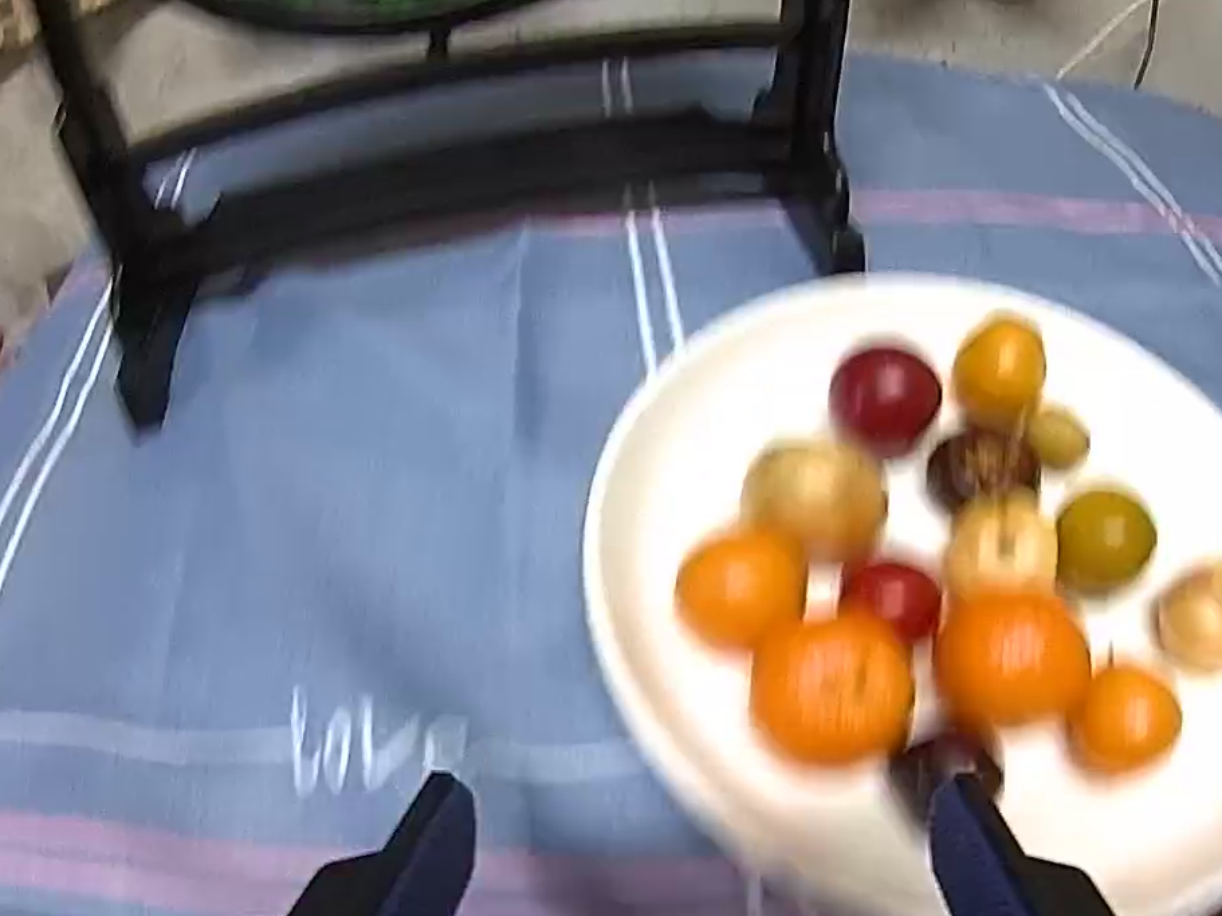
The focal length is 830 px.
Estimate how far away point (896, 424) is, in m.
0.272
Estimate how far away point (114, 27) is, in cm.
68.0
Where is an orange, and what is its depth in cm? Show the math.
Pixel: (829, 683)
Edge pixels: (752, 711), (911, 670)
Size in pixels = √((911 - 752)² + (711 - 670)²) = 164 px
Real size ≈ 4.3 cm
Distance from the camera = focal length × real size / size in pixels = 830 × 4.3 / 164 = 21.8 cm
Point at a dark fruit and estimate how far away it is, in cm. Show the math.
Pixel: (888, 393)
Edge pixels: (838, 366), (928, 426)
Size in pixels = √((928 - 838)² + (426 - 366)²) = 108 px
Real size ≈ 3.7 cm
Distance from the camera = focal length × real size / size in pixels = 830 × 3.7 / 108 = 28.4 cm
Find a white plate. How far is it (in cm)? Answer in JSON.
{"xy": [1171, 841], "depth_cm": 20.7}
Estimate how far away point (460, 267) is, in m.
0.367
